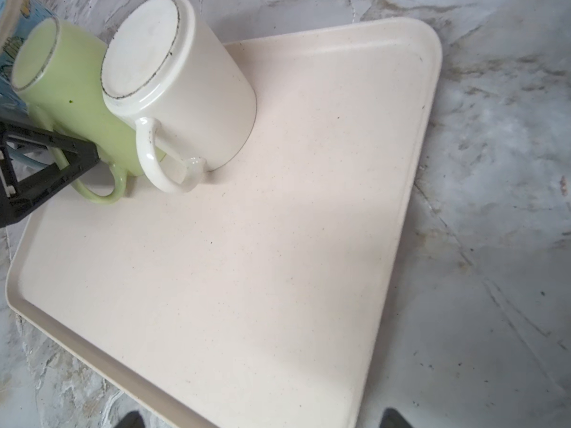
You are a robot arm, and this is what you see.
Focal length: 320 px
To close the horizontal gap between the handle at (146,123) and the gripper by moving only the gripper, should it be shifted right or left?
Answer:
Left.
If this photo were flipped vertically, which side would the white mug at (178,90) be on, right or left?
Answer:
Left.
